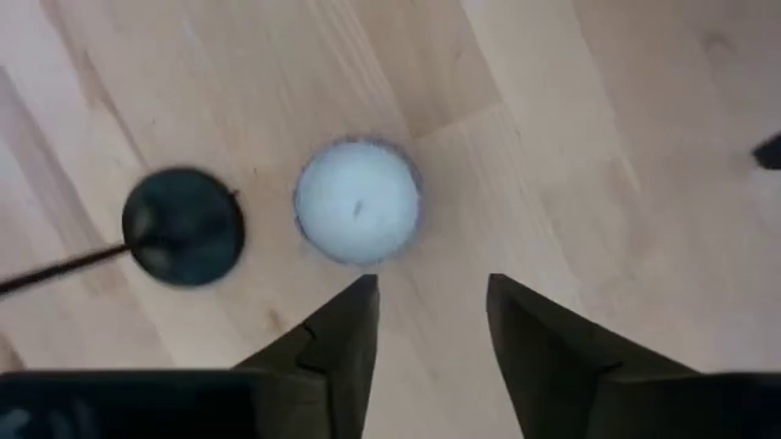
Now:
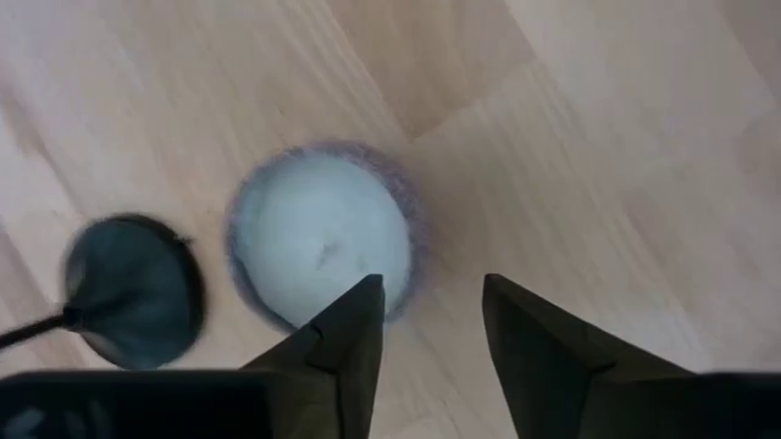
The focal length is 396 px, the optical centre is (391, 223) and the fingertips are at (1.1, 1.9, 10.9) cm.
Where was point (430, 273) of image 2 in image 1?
[423, 230]
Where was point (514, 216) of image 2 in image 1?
[478, 200]
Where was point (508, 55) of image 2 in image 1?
[484, 92]
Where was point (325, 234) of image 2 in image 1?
[360, 198]
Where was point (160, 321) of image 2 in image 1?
[208, 250]
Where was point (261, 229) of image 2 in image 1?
[316, 191]
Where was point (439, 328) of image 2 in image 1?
[424, 270]
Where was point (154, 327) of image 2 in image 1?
[202, 254]
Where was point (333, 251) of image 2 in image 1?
[365, 210]
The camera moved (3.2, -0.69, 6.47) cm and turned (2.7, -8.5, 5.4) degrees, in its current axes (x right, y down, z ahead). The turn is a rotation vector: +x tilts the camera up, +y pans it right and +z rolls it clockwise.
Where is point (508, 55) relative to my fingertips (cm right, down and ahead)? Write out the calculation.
Match in image 1: (484, 92)
Lens distortion: small
Corrected for the turn = (484, 92) rotated by (-2.7, 8.5, -5.4) degrees = (534, 96)
Parallax in y = 96 - 55 = 41 px
Pixels from centre = 96 - 223 = -127 px
Depth = (focal length · move down - pixels from centre · move ahead) / parallax = (396 · (-0.69) - (-127) · 6.47) / 41 = (-273.24 - (-821.69)) / 41 = 548.45 / 41 = 13.4 cm
Right of the camera = (x - centre x) · depth / focal length = (508 - 391) · 13.4 / 396 = 4.0 cm
Down from the camera = (y - centre y) · depth / focal length = (55 - 223) · 13.4 / 396 = -5.7 cm
Offset = (right, down, depth) - fingertips = (4.0, -5.7, 13.4) - (1.1, 1.9, 10.9) = (2.9, -7.6, 2.5) cm
Between the fingers? no
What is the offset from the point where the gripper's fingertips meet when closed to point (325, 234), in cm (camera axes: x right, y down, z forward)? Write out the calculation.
Match in image 1: (360, 198)
Lens distortion: small
Corrected for the turn = (360, 198) rotated by (-2.7, 8.5, -5.4) degrees = (417, 217)
Parallax in x = 417 - 325 = 92 px
Pixels from centre = 417 - 391 = 26 px
Depth = (focal length · move right - pixels from centre · move ahead) / parallax = (396 · 3.2 - 26 · 6.47) / 92 = (1267.2 - 168.22) / 92 = 1098.98 / 92 = 11.9 cm
Right of the camera = (x - centre x) · depth / focal length = (325 - 391) · 11.9 / 396 = -2.0 cm
Down from the camera = (y - centre y) · depth / focal length = (234 - 223) · 11.9 / 396 = 0.3 cm
Offset = (right, down, depth) - fingertips = (-2.0, 0.3, 11.9) - (1.1, 1.9, 10.9) = (-3.1, -1.6, 1.0) cm
Between the fingers? no
